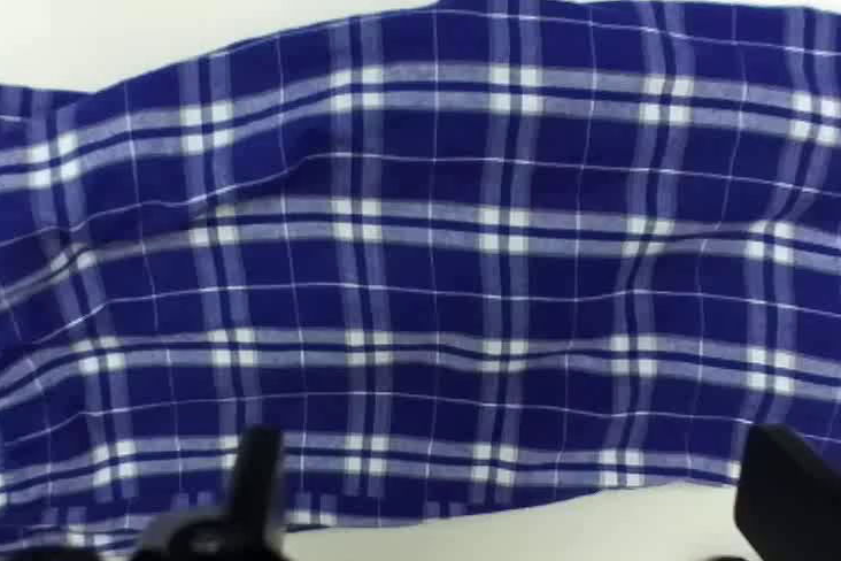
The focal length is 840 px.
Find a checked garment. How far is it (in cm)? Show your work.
Pixel: (413, 254)
Opposite edges: (353, 17), (414, 522)
Span in the image = sqrt((414 - 353)^2 + (522 - 17)^2) = 509 px
Actual span ≈ 26.4 cm
Depth = focal length * actual span / span in the image = 840 * 26.4 / 509 = 43.6 cm
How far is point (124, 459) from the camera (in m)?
0.47
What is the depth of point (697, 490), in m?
0.51
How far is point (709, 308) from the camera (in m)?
0.44
